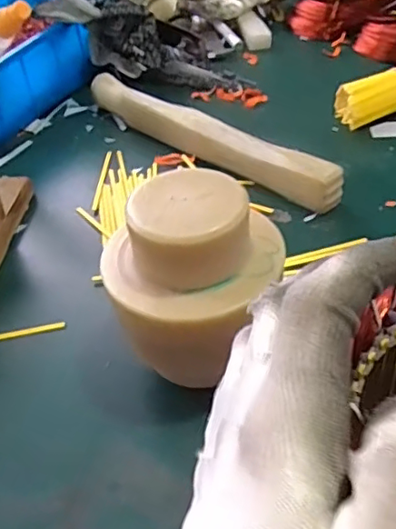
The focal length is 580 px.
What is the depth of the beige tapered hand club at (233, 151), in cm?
60.1
